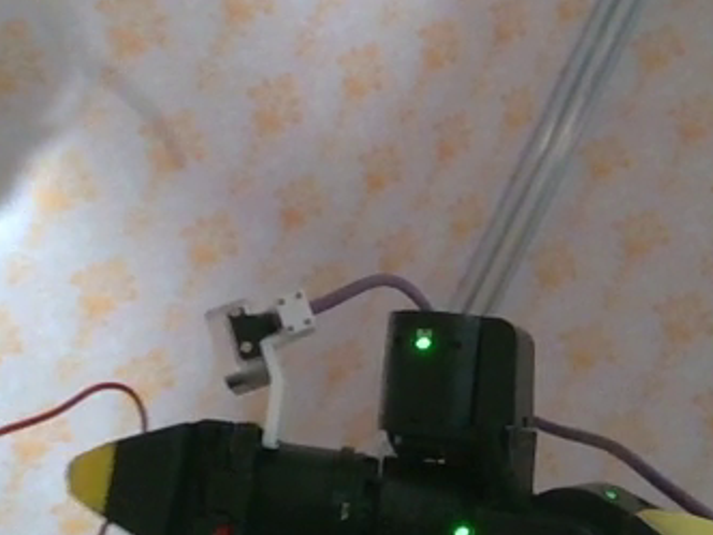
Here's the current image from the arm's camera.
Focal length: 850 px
| farther from viewpoint pixel (181, 230) vs pixel (458, 11) | Pixel (458, 11) |
| pixel (342, 172) depth | 748 millimeters |
| depth of pixel (668, 273) | 822 millimeters |
| real distance pixel (181, 230) to pixel (82, 56) | 160 millimeters |
| pixel (273, 271) depth | 734 millimeters |
| pixel (82, 56) z-depth | 550 millimeters |
| range to pixel (516, 50) | 849 millimeters |
